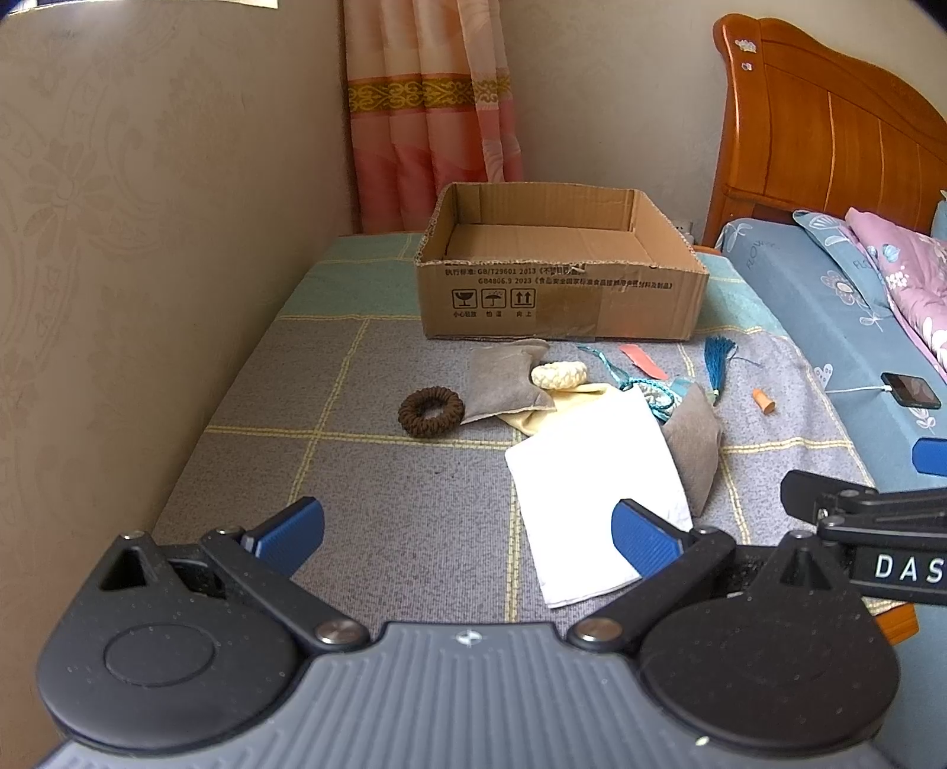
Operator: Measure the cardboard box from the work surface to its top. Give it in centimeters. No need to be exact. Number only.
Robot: 8
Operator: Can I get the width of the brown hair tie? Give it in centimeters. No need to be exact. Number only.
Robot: 5
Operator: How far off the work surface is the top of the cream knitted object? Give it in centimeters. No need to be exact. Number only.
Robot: 4
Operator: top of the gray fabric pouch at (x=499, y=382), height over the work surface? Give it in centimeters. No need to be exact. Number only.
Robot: 3
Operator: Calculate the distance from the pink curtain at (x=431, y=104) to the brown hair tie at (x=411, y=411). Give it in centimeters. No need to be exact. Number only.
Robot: 64
